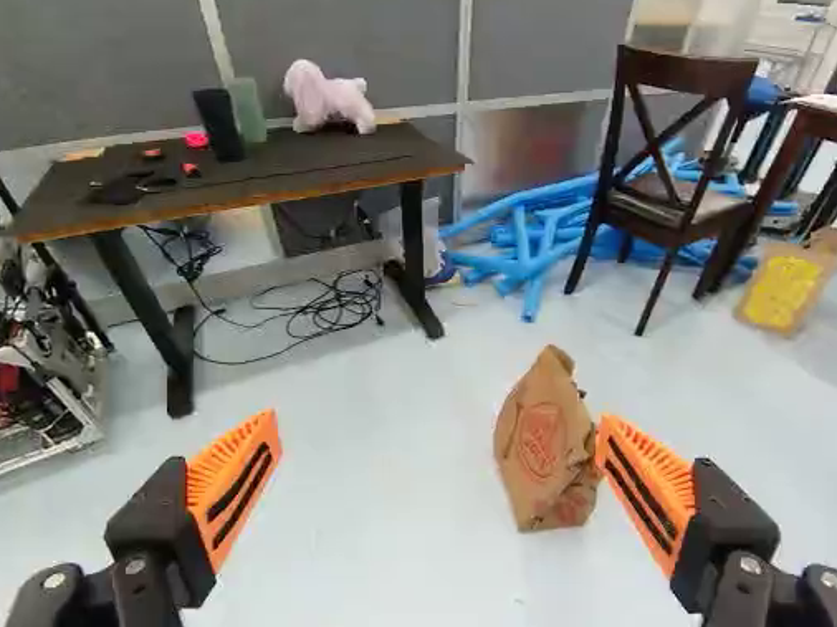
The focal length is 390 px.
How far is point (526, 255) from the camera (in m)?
1.753
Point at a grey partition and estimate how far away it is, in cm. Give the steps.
Location: (333, 27)
Endpoints: (222, 23), (457, 23)
Size in pixels = 457 - 222 = 235 px
True size: about 81.5 cm
Distance from the camera = focal length * true size / size in pixels = 390 * 81.5 / 235 = 135.3 cm
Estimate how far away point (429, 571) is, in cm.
91.2
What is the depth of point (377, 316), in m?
1.633
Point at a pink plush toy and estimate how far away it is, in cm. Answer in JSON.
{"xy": [330, 96], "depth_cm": 132.1}
